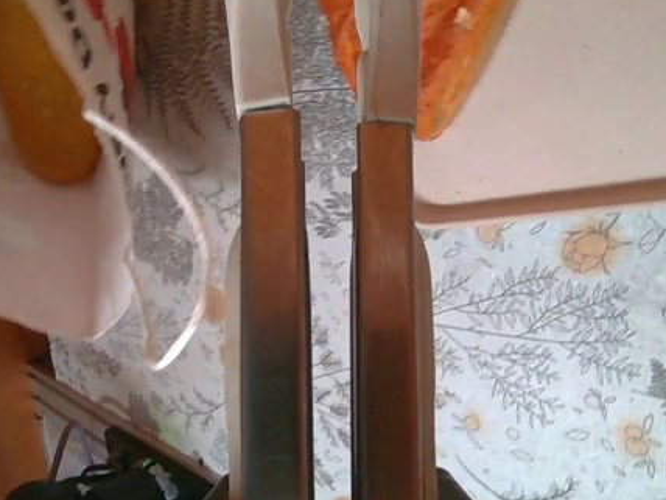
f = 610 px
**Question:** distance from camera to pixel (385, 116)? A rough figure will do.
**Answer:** Looks like 0.09 m.

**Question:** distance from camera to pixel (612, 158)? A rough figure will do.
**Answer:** Looks like 0.23 m.

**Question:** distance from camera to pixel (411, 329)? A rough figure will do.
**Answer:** Looks like 0.08 m.

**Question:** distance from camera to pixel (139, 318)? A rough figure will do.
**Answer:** Looks like 0.52 m.

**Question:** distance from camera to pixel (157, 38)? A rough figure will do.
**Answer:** Looks like 0.42 m.

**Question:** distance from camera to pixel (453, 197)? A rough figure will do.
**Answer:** Looks like 0.28 m.

